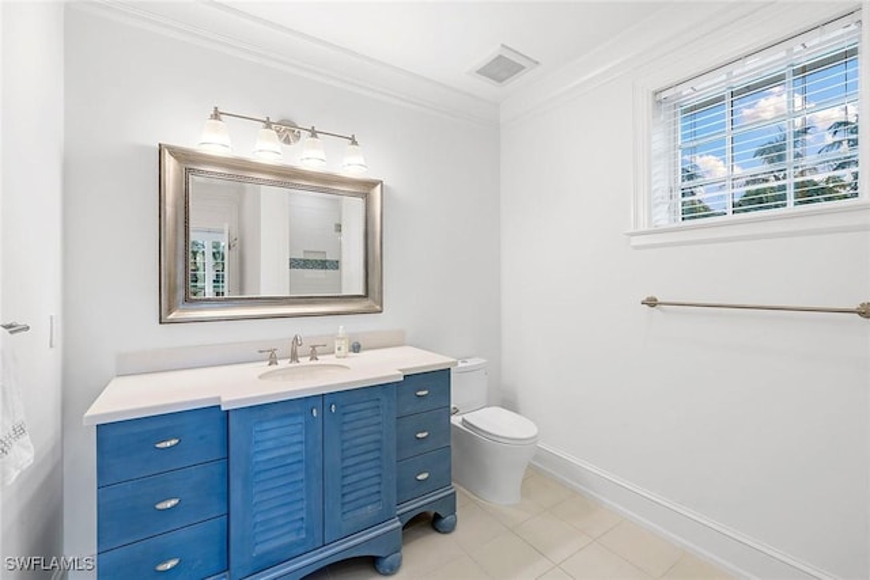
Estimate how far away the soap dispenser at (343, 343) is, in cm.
210.7
